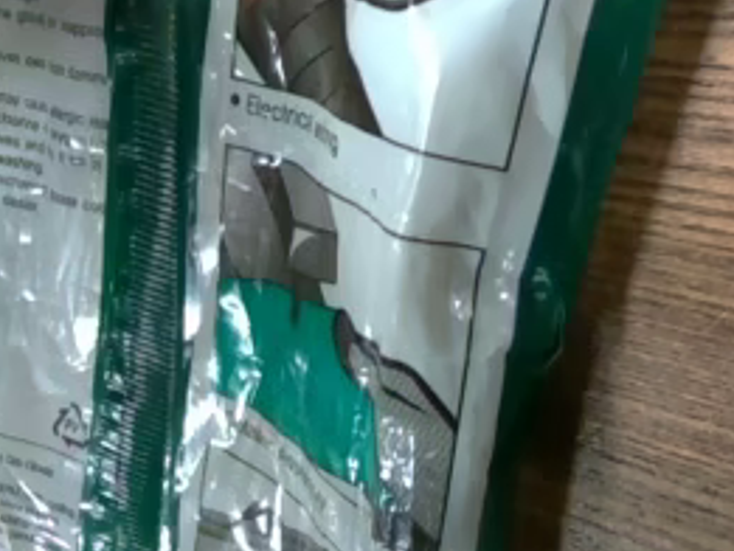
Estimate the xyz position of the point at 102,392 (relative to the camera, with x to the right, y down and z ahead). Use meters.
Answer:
(-0.040, 0.018, 0.142)

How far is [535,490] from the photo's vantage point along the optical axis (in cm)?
11.8

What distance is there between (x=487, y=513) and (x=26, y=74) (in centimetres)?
9.6

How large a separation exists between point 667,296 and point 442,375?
27 mm

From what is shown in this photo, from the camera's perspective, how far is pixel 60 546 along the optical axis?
15.6 centimetres

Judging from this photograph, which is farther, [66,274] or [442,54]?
[66,274]

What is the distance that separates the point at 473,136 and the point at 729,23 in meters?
0.029

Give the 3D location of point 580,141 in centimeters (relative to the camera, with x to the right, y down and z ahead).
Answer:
(2.1, -1.3, 8.8)

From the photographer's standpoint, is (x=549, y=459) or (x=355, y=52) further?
(x=549, y=459)

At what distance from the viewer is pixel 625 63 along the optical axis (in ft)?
0.282

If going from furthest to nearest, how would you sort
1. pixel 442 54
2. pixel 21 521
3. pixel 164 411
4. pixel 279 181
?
pixel 21 521
pixel 164 411
pixel 279 181
pixel 442 54

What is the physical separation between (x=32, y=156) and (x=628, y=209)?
0.093 m

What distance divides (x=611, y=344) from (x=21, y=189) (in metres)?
0.095

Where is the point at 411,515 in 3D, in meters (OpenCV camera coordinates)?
(0.005, 0.027, 0.105)

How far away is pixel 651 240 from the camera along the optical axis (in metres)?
0.101

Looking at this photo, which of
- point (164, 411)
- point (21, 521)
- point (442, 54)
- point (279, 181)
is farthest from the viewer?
point (21, 521)

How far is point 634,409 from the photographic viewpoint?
10.7 cm

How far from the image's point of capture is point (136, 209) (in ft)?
0.429

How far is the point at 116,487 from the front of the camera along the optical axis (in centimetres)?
14.3

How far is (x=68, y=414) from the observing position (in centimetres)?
14.8

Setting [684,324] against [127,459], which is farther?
[127,459]

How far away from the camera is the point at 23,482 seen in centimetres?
15.9

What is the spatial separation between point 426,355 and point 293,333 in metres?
0.021
